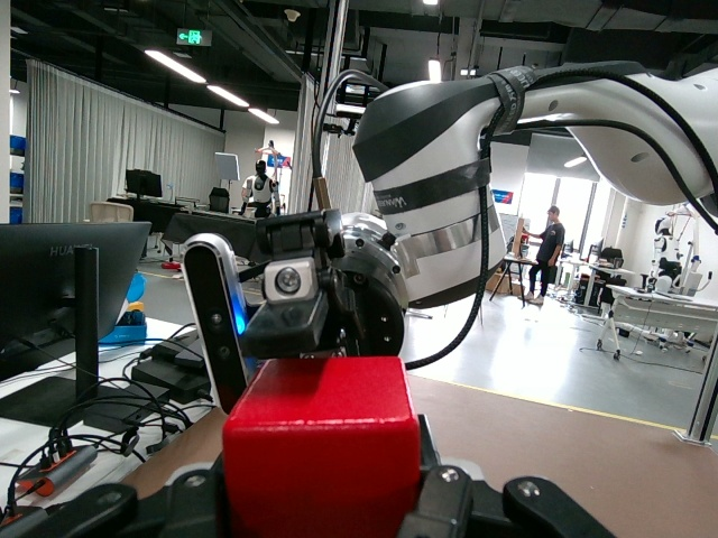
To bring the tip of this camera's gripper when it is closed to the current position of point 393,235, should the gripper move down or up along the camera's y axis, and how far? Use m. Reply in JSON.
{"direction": "up", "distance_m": 0.092}

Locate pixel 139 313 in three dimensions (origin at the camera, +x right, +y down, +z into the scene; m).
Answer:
(-0.704, 0.124, 1.366)

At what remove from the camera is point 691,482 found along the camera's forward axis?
0.960m

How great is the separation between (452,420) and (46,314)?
0.934 m

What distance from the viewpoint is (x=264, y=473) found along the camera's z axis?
0.108m

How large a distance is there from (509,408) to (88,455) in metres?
1.008

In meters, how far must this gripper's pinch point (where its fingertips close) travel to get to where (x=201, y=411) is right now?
0.884

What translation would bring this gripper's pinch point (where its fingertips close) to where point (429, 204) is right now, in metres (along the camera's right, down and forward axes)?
(0.059, -0.113, 0.156)

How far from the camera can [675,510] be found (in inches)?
33.35

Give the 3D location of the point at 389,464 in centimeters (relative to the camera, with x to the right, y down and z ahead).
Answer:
(0.7, 4.8, 10.8)

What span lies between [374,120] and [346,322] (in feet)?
0.585

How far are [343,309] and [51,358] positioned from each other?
3.302ft

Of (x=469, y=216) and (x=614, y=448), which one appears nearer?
(x=469, y=216)

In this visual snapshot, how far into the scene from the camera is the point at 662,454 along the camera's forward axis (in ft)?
3.534

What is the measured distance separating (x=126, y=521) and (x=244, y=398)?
0.128ft

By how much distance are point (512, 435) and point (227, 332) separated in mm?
1016

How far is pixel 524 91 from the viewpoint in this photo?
32.7 centimetres

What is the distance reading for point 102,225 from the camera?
37.27 inches

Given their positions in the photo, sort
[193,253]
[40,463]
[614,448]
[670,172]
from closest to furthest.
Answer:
[193,253]
[670,172]
[40,463]
[614,448]

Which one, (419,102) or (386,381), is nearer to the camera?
(386,381)

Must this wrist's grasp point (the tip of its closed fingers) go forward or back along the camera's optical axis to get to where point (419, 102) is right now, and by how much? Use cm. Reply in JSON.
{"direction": "forward", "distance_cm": 14.4}

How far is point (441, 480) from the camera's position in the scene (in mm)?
113

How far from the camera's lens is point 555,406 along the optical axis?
127.9 cm

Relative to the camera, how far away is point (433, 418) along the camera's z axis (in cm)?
108.2

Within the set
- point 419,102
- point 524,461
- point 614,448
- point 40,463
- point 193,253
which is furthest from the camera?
point 614,448

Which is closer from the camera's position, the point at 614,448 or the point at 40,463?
the point at 40,463

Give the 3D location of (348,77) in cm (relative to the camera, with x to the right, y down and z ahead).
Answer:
(-1.2, -16.0, 35.3)
